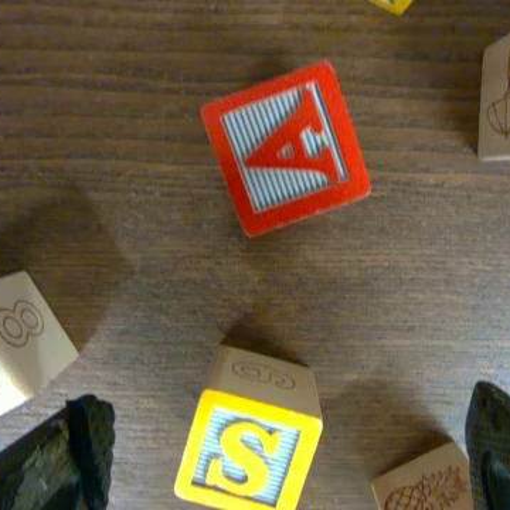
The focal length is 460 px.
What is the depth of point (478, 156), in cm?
13.2
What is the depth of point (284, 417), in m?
0.11
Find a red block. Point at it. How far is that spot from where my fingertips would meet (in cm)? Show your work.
Where the fingertips would meet: at (269, 418), depth: about 9.5 cm
Red block: at (281, 133), depth: about 10.1 cm
Ahead = object depth - fingertip depth = 10.1 - 9.5 = 0.6 cm
Right of the fingertips: about 0.3 cm
Down from the fingertips: about -6.1 cm
Straight-line distance = sqrt(ahead^2 + right^2 + down^2) = sqrt(0.6^2 + 0.3^2 + (-6.1)^2) = 6.1 cm
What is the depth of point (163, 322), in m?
0.14
